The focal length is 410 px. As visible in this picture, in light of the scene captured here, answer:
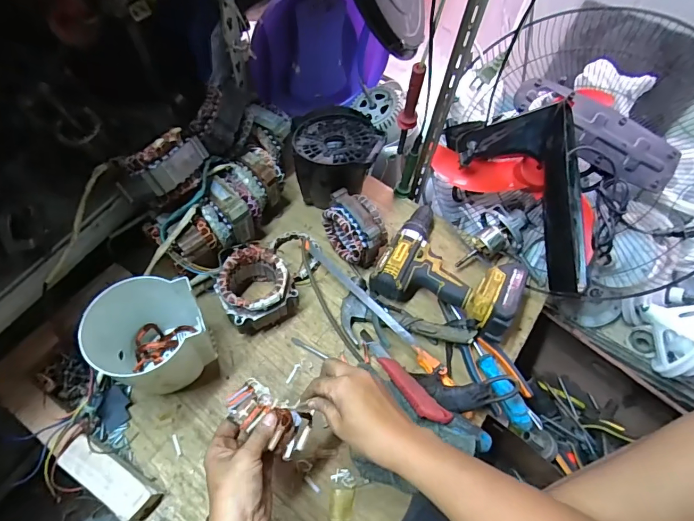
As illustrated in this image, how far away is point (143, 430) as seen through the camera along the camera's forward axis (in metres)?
0.56

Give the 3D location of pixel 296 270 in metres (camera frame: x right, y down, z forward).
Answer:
(-0.085, 0.017, 0.690)

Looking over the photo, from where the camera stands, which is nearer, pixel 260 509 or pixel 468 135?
pixel 260 509

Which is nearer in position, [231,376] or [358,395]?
[358,395]

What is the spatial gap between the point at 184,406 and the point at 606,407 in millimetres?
783

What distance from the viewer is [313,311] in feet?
2.16

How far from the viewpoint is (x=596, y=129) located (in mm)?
692

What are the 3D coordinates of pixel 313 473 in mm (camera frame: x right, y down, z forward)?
(-44, 284, 552)

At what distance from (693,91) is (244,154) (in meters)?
0.76

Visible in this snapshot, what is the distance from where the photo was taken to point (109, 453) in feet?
1.74

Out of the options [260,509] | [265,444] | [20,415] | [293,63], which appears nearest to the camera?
[260,509]

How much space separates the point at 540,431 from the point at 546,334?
189 millimetres

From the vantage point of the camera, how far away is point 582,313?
821 mm

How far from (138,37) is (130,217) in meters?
0.26

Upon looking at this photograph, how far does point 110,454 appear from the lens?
1.743 ft

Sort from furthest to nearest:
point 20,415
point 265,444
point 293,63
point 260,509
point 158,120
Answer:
point 293,63 > point 158,120 > point 20,415 > point 265,444 > point 260,509

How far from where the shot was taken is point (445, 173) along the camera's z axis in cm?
73.3

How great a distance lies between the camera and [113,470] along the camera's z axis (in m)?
0.51

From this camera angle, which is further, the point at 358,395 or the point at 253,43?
the point at 253,43

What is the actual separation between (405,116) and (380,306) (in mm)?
286

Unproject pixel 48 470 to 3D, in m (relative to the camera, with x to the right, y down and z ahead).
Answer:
(-0.368, 0.259, 0.512)

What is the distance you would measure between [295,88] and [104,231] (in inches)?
17.14

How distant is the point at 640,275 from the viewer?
0.72m
